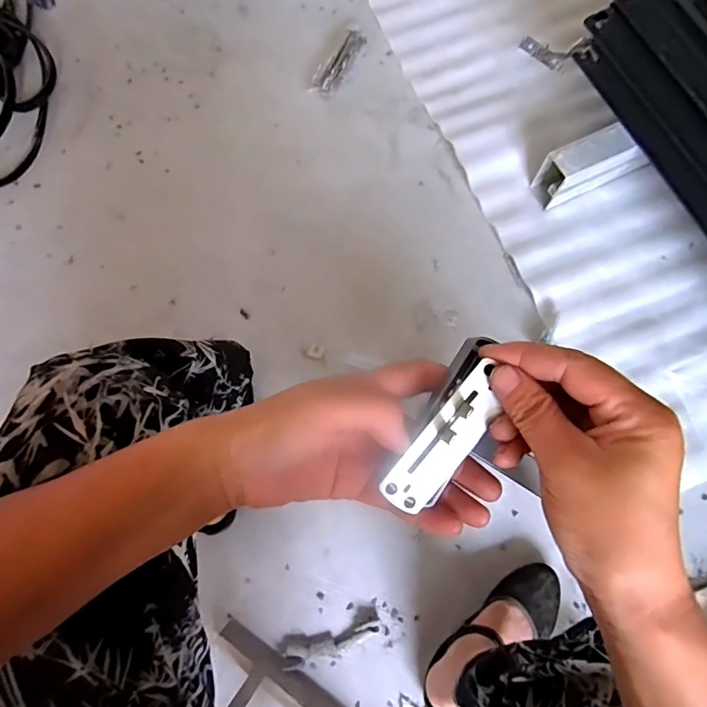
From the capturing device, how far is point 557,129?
910 mm

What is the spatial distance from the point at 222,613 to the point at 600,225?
911 millimetres

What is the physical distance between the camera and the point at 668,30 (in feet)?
2.313

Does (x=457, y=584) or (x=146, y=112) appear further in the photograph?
(x=146, y=112)

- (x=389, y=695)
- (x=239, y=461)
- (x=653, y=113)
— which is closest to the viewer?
(x=239, y=461)

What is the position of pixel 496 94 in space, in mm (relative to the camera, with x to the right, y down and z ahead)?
(283, -512, 974)

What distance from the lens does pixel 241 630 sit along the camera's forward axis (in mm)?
719

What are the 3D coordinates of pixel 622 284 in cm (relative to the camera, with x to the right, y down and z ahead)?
(47.5, -12.2, 86.8)

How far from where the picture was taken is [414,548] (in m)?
0.756

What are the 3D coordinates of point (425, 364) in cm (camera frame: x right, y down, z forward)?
(4.2, 0.7, 28.6)

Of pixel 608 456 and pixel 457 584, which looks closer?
pixel 608 456

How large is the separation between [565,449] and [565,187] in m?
0.748

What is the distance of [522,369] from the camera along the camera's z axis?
250mm

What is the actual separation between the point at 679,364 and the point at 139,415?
0.860 meters

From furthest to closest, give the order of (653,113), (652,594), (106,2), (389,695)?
(106,2)
(653,113)
(389,695)
(652,594)

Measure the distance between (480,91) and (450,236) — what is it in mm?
327

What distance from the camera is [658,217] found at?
35.62 inches

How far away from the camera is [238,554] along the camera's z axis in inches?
29.36

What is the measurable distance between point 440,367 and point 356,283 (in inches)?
24.32

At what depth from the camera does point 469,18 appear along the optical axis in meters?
1.060

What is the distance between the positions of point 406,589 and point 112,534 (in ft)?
1.952

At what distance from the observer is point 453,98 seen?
0.981 m

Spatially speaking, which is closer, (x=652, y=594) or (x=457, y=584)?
(x=652, y=594)
